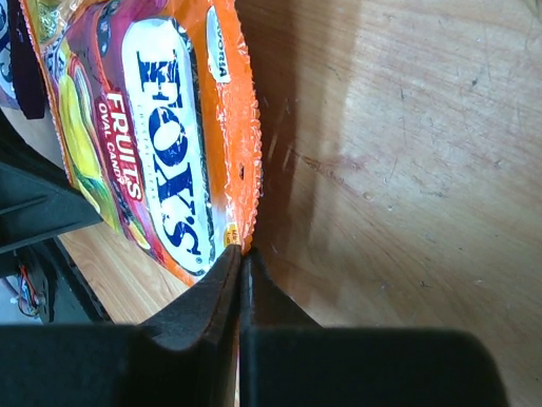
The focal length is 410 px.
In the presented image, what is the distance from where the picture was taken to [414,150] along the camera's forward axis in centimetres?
11.0

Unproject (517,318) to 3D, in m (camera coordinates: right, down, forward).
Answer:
(0.059, 0.028, 0.100)

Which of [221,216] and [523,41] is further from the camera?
[221,216]

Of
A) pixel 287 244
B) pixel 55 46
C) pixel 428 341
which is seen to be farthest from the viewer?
pixel 55 46

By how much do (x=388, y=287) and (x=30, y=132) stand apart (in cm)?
36.0

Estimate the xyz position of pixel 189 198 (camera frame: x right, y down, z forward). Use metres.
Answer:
(-0.030, -0.002, 0.149)

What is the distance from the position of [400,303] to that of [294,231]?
44 millimetres

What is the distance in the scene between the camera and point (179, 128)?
140 mm

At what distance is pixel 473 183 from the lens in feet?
0.330

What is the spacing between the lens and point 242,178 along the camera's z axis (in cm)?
13.3

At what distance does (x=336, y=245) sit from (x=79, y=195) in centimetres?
17.8

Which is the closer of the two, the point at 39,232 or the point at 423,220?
the point at 423,220

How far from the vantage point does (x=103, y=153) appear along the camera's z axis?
17.9 cm

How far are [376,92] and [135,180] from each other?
0.102m

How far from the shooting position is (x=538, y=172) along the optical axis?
0.090m

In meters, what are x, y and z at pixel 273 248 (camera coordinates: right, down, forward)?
(0.001, 0.017, 0.158)

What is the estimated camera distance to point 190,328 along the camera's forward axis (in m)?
0.076

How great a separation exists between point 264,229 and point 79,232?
22.1 cm

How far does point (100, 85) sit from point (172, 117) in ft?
0.145

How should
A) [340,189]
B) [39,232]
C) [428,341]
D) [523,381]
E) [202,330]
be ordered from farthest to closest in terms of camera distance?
1. [39,232]
2. [340,189]
3. [523,381]
4. [202,330]
5. [428,341]

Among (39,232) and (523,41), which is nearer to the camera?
(523,41)

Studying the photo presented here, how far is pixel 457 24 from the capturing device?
0.096 meters

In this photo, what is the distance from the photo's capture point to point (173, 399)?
48 mm
